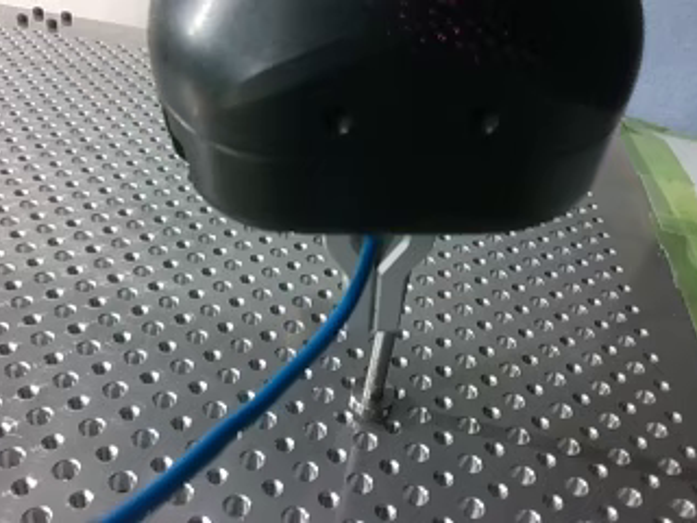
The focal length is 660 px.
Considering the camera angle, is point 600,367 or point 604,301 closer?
point 600,367

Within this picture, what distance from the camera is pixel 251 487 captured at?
0.227 metres

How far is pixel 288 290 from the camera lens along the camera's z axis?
0.327 m

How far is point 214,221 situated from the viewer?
0.376m

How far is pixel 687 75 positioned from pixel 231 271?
622 millimetres

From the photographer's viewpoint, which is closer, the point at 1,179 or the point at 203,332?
the point at 203,332

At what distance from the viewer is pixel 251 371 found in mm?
275

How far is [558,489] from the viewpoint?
24.7cm

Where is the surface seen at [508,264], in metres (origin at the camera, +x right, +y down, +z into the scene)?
(0.091, 0.002, 0.379)

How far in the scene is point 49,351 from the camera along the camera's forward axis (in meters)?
0.267

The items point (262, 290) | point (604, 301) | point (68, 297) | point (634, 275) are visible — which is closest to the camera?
point (68, 297)

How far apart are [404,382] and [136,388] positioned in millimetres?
111

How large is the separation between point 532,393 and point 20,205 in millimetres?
283

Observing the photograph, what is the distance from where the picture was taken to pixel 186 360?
0.275 metres

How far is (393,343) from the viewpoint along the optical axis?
249 millimetres

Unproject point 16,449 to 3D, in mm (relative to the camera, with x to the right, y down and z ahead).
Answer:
(-116, 66, 226)

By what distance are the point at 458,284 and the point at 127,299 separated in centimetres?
17.0

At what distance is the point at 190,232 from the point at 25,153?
134 millimetres

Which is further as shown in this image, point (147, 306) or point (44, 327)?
point (147, 306)

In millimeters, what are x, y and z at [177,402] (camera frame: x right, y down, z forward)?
(-67, 55, 255)

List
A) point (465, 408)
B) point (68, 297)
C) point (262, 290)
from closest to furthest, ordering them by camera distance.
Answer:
point (465, 408)
point (68, 297)
point (262, 290)

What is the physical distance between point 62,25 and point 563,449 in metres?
0.602

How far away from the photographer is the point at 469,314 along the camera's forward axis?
332 mm
